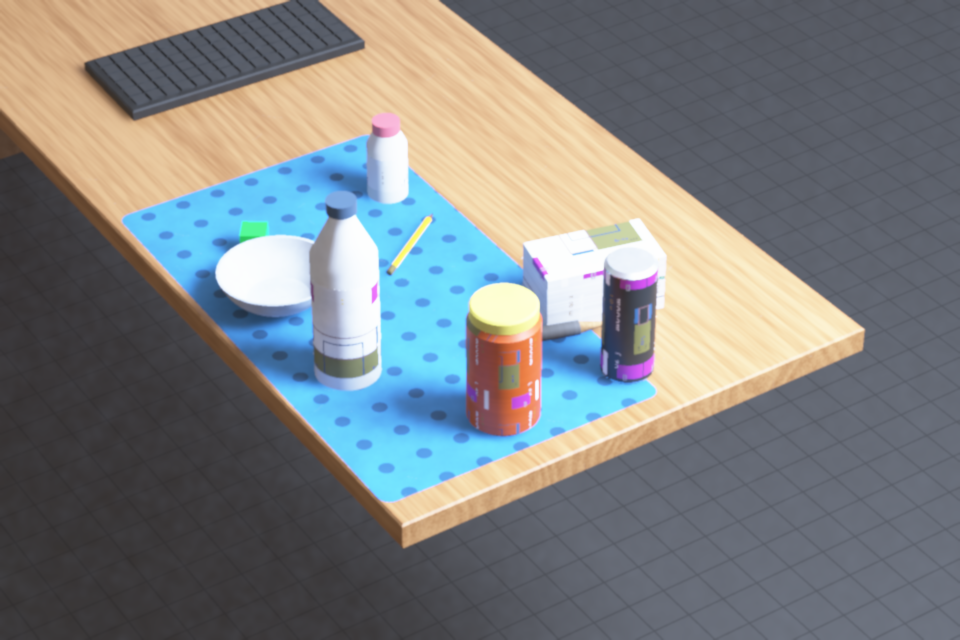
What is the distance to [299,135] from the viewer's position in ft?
9.839

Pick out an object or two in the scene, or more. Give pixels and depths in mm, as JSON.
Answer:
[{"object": "keyboard", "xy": [222, 57], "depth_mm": 3103}, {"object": "can", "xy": [628, 315], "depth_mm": 2576}]

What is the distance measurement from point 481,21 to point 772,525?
133.5cm

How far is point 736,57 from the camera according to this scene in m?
4.369

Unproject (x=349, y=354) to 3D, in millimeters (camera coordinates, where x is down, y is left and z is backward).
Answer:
(34, 127, -2599)

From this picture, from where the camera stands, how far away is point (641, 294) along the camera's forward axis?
100.93 inches

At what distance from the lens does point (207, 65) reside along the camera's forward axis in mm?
3089

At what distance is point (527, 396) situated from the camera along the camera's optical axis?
2.541 meters

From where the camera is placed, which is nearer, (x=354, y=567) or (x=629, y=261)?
(x=629, y=261)

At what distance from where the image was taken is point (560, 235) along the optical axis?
2723 millimetres

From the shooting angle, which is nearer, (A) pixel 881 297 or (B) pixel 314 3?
(B) pixel 314 3

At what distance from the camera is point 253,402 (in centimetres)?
364.2

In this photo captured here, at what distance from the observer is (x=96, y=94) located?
10.074ft

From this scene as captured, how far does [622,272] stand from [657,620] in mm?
851

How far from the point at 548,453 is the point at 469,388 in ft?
0.320

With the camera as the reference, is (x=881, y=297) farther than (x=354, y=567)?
Yes

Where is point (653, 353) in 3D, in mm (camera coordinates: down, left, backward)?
(33, -170, -2625)

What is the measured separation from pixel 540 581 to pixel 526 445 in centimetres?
82.1
